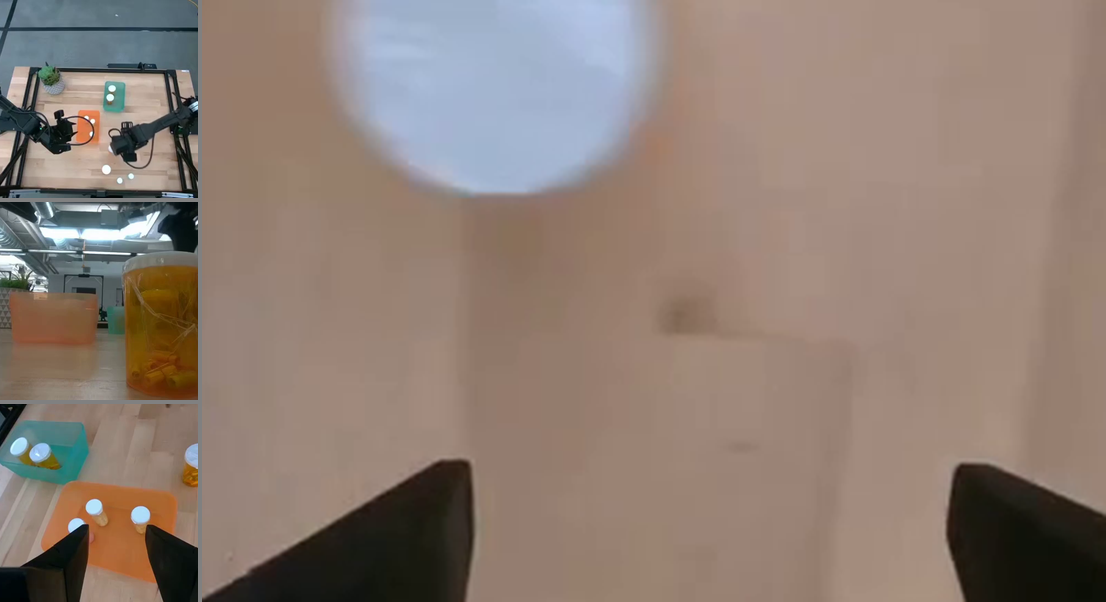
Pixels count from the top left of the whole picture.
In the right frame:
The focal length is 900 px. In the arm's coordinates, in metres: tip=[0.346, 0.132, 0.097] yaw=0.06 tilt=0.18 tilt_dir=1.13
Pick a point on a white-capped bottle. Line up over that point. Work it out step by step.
White-capped bottle: at (492, 39)
Where the gripper would land: (634, 344)
Error right in the image ≈ -0.028 m
Error up in the image ≈ 0.059 m
Image right, in the arm's axes = (cos(yaw), sin(yaw)) = (cos(0.06), sin(0.06)) = (0.998, 0.060)
Image up, in the arm's axes = (-sin(yaw), cos(yaw)) = (-0.060, 0.998)
Move = error right × image right + error up × image up = -0.028 × (0.998, 0.060) + 0.059 × (-0.060, 0.998) = (-0.031, 0.057) m
Target = tip + move = (0.346, 0.132) + (-0.031, 0.057) = (0.315, 0.189) m
Distance to move = √((-0.031)² + 0.057²) = 0.065 m
Lined up to begin with (within 0.02 m)? 0.065 ≥ 0.02, so no
